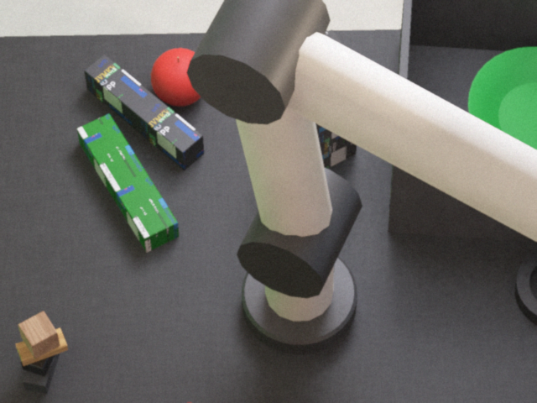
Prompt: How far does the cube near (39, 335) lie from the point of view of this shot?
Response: Approx. 8 ft

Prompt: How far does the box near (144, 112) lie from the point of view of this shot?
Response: Approx. 8 ft

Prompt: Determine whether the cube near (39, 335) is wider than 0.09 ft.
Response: Yes

